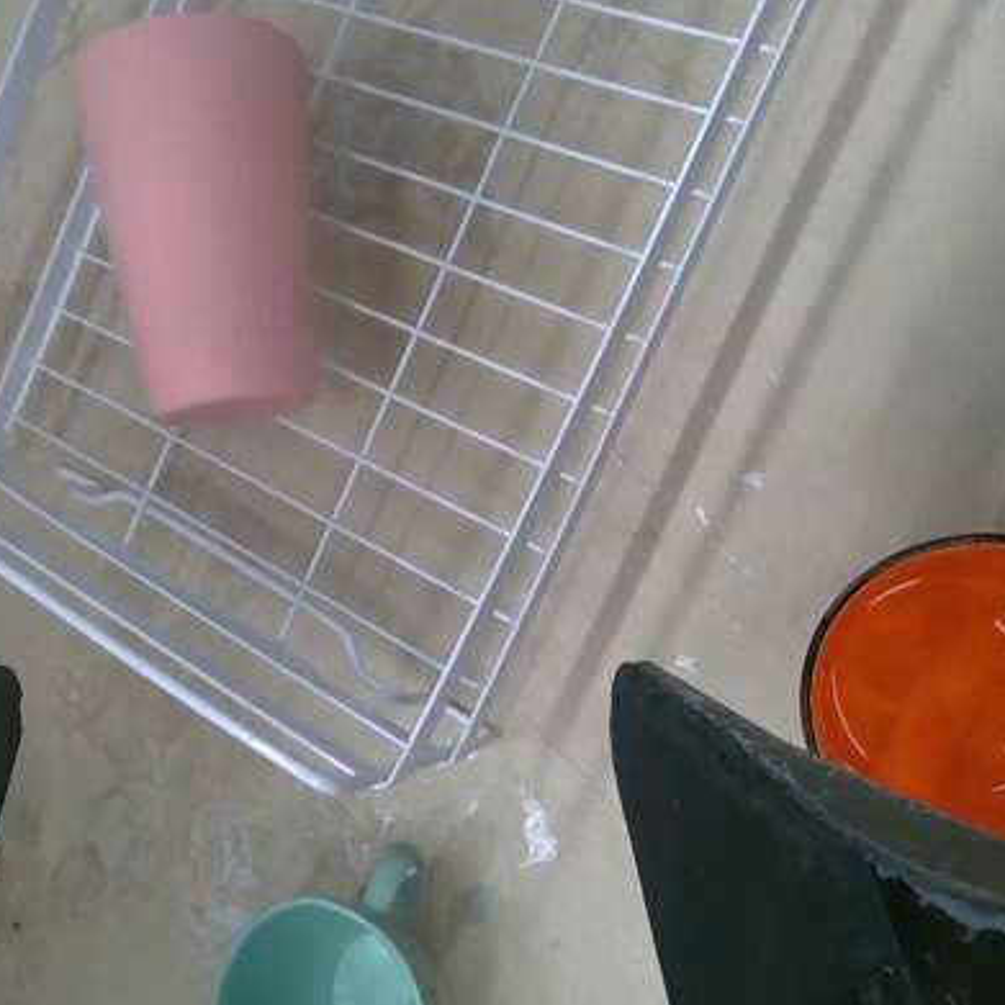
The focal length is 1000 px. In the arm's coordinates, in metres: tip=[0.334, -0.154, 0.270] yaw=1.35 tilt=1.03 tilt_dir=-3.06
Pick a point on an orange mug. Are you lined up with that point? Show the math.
Orange mug: pixel (990, 677)
Where the gripper would land if it went straight down: (644, 664)
Offset right in the image ~ 0.112 m
Offset up in the image ~ -0.004 m
Image right, in the arm's axes = (cos(yaw), sin(yaw)) = (cos(1.35), sin(1.35)) = (0.219, 0.976)
Image up, in the arm's axes = (-sin(yaw), cos(yaw)) = (-0.976, 0.219)
Move = offset right * image right + offset up * image up = 0.112 * (0.219, 0.976) + (-0.004) * (-0.976, 0.219) = (0.028, 0.108) m
New position = tip + move = (0.334, -0.154) + (0.028, 0.108) = (0.362, -0.046) m
Length of the move = sqrt(0.028**2 + 0.108**2) = 0.112 m
Lined up (within 0.02 m)? 0.112 >= 0.02, so no
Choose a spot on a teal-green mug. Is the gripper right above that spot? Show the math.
Teal-green mug: pixel (322, 985)
Where the gripper would land if it went straight down: (644, 664)
Offset right in the image ~ -0.130 m
Offset up in the image ~ -0.130 m
Image right, in the arm's axes = (cos(yaw), sin(yaw)) = (cos(1.35), sin(1.35)) = (0.219, 0.976)
Image up, in the arm's axes = (-sin(yaw), cos(yaw)) = (-0.976, 0.219)
Move = offset right * image right + offset up * image up = -0.130 * (0.219, 0.976) + (-0.130) * (-0.976, 0.219) = (0.098, -0.155) m
New position = tip + move = (0.334, -0.154) + (0.098, -0.155) = (0.432, -0.309) m
Length of the move = sqrt(0.098**2 + (-0.155)**2) = 0.183 m
Lined up (within 0.02 m)? 0.183 >= 0.02, so no
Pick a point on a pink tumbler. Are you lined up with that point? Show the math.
Pink tumbler: pixel (191, 101)
Where the gripper would land if it went straight down: (644, 664)
Offset right in the image ~ -0.116 m
Offset up in the image ~ 0.186 m
Image right, in the arm's axes = (cos(yaw), sin(yaw)) = (cos(1.35), sin(1.35)) = (0.219, 0.976)
Image up, in the arm's axes = (-sin(yaw), cos(yaw)) = (-0.976, 0.219)
Move = offset right * image right + offset up * image up = -0.116 * (0.219, 0.976) + 0.186 * (-0.976, 0.219) = (-0.207, -0.072) m
New position = tip + move = (0.334, -0.154) + (-0.207, -0.072) = (0.127, -0.226) m
Length of the move = sqrt((-0.207)**2 + (-0.072)**2) = 0.219 m
Lined up (within 0.02 m)? 0.219 >= 0.02, so no
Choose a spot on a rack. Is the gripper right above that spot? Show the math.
Rack: pixel (546, 73)
Where the gripper would land if it went straight down: (644, 664)
Offset right in the image ~ -0.028 m
Offset up in the image ~ 0.240 m
Image right, in the arm's axes = (cos(yaw), sin(yaw)) = (cos(1.35), sin(1.35)) = (0.219, 0.976)
Image up, in the arm's axes = (-sin(yaw), cos(yaw)) = (-0.976, 0.219)
Move = offset right * image right + offset up * image up = -0.028 * (0.219, 0.976) + 0.240 * (-0.976, 0.219) = (-0.240, 0.025) m
New position = tip + move = (0.334, -0.154) + (-0.240, 0.025) = (0.094, -0.129) m
Length of the move = sqrt((-0.240)**2 + 0.025**2) = 0.241 m
Lined up (within 0.02 m)? 0.241 >= 0.02, so no
